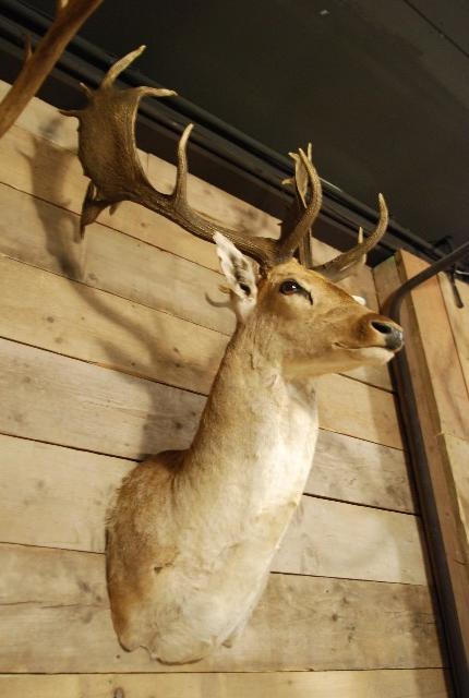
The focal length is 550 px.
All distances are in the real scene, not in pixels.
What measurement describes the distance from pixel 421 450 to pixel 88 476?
1277 mm

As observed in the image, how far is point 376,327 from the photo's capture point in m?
1.21

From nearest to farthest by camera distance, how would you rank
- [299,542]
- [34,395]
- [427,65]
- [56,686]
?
[56,686] → [34,395] → [299,542] → [427,65]

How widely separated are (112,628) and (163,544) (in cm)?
23

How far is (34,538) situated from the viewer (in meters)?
1.24

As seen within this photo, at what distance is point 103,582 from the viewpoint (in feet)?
4.20

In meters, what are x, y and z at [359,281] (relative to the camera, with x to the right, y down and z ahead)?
(0.56, -0.30, 2.50)

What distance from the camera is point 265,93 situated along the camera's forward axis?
7.02 feet

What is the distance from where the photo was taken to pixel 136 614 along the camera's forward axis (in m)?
1.19

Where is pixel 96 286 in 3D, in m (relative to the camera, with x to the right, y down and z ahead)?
(-0.41, -0.19, 1.64)

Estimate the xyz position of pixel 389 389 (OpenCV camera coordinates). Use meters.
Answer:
(0.63, 0.17, 2.27)

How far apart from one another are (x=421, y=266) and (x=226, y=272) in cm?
150

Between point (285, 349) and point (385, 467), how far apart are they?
93cm

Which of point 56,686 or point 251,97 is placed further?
point 251,97

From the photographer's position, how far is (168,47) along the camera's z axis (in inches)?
77.1

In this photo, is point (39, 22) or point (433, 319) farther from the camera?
point (433, 319)

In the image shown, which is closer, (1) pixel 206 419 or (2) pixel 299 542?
(1) pixel 206 419

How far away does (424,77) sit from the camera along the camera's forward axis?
2168mm

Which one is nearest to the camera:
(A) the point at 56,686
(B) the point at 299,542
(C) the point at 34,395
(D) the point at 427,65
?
(A) the point at 56,686

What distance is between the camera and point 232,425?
1.25 meters

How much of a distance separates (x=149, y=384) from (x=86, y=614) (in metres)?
0.61

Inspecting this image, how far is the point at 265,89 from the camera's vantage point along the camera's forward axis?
213cm

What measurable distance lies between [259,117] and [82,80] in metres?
0.71
